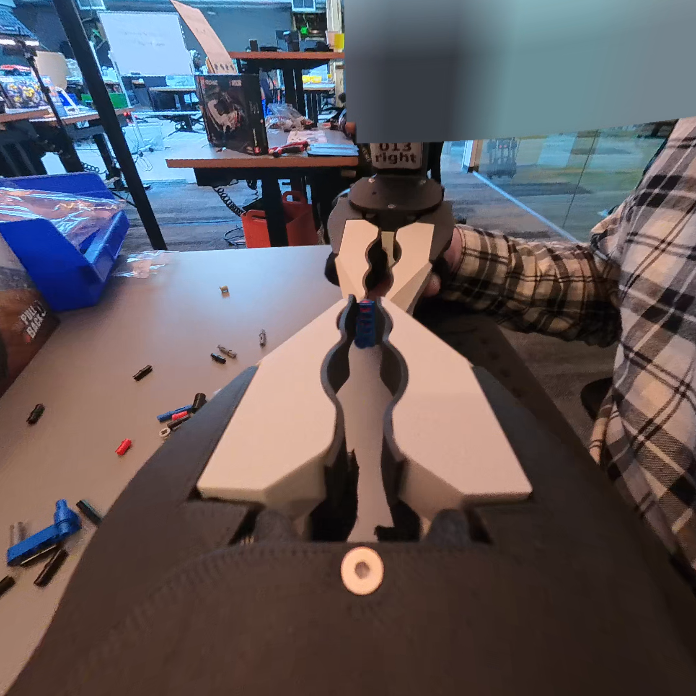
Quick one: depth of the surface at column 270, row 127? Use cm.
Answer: 193.8 cm.
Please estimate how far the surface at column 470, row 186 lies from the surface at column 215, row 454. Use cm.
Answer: 392.4 cm.
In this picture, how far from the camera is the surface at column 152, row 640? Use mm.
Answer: 46 mm.
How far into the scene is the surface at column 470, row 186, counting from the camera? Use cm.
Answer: 335.7 cm.
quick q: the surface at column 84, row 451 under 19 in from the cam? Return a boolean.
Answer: True
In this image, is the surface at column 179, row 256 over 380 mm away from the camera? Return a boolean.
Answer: True
